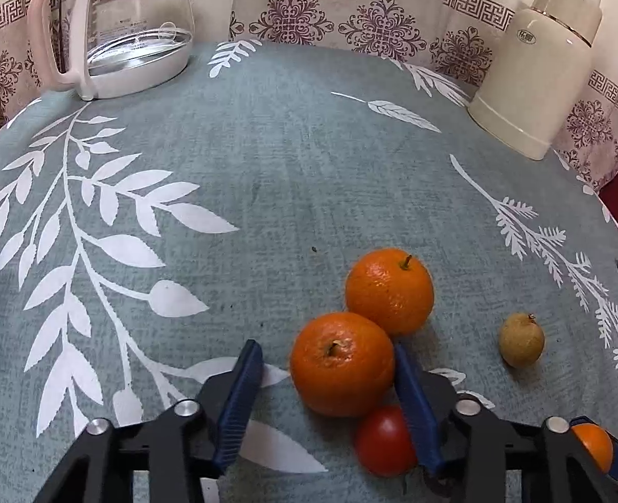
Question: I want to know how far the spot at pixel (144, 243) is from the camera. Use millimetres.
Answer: Approx. 151mm.

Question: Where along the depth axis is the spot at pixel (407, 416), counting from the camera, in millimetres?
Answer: Approx. 87mm.

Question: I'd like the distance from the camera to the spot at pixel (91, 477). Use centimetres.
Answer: Approx. 4.4cm.

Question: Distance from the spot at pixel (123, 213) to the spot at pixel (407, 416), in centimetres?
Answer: Approx. 17.5cm.

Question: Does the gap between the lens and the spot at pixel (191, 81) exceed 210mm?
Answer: Yes.

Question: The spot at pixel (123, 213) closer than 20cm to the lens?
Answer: Yes.

